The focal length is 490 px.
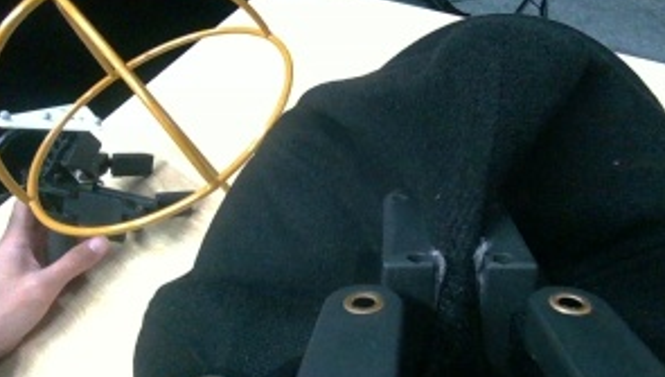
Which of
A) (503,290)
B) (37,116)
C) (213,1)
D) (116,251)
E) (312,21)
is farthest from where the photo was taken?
(213,1)

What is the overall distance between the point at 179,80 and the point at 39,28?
0.701 metres

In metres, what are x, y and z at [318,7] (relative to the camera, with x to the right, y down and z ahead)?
(-0.016, -0.244, 0.678)

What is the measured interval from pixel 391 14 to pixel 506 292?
0.588 m

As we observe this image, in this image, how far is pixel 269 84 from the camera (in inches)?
24.12

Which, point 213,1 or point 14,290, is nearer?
point 14,290

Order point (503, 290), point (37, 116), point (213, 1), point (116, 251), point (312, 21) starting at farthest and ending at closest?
point (213, 1) > point (312, 21) > point (116, 251) > point (37, 116) > point (503, 290)

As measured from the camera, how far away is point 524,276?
0.248ft

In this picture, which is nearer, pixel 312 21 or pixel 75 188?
pixel 75 188

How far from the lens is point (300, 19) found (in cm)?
67.4

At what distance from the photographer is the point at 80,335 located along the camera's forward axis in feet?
1.539

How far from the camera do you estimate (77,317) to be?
19.04 inches

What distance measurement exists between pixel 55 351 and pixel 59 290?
5.8 centimetres

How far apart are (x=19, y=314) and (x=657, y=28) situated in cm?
152.3

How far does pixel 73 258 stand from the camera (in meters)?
0.467

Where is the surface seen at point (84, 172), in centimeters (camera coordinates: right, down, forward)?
(-21.9, -1.3, 46.4)

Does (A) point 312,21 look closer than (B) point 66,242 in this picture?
No

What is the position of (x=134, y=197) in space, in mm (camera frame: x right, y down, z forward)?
(-175, 9, 460)

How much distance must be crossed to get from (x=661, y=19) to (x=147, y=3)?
138.9 cm

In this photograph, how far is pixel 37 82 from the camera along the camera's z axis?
48.23 inches

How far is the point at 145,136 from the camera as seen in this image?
24.65 inches

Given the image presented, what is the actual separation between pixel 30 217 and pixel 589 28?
4.682 feet

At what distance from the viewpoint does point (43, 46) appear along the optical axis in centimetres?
120.1
